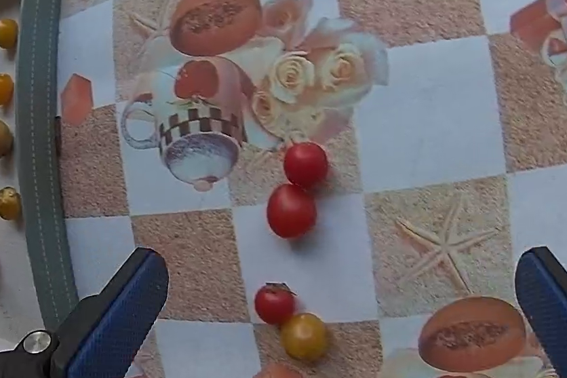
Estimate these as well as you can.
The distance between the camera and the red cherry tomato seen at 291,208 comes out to 176 mm.
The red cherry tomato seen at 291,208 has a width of 22 mm.
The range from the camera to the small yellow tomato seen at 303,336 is 174 mm.
